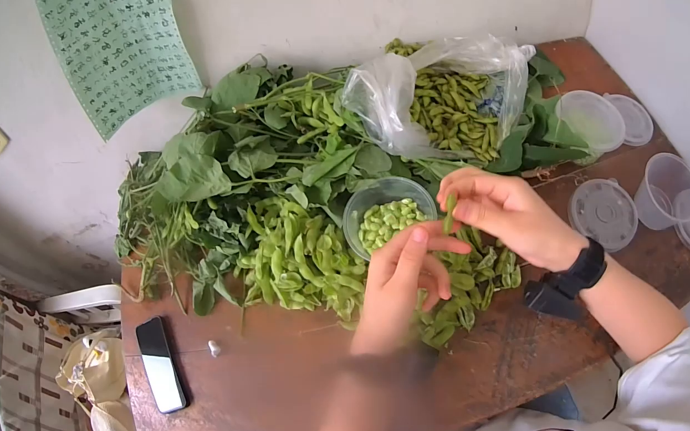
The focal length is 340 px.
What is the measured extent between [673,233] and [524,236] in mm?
343

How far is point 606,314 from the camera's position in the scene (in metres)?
0.269

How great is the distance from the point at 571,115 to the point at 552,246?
0.862 feet

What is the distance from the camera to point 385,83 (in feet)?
1.328

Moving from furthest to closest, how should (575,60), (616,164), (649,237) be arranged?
(575,60)
(616,164)
(649,237)

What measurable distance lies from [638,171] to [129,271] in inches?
37.17

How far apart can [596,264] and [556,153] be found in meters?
0.194

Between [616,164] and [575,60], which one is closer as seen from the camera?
[616,164]

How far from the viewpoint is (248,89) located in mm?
492

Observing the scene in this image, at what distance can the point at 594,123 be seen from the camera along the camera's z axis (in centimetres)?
39.1

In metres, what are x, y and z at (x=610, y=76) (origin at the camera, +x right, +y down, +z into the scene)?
(0.515, -0.268, 0.477)

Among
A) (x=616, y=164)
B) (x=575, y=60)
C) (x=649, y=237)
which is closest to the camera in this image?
(x=649, y=237)

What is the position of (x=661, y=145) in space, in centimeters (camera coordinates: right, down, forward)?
(55.8, -10.8, 40.2)

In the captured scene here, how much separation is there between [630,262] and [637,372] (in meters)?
0.186

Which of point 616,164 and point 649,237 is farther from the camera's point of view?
point 616,164

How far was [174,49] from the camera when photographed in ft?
1.538

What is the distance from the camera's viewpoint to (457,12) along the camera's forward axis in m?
0.499

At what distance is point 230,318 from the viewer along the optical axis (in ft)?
1.603

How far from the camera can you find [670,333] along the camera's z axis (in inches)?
9.07

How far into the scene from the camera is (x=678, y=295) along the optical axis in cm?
30.4

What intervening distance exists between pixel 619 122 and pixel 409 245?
0.393 meters

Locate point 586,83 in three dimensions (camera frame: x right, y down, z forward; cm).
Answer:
(44.9, -24.5, 48.7)
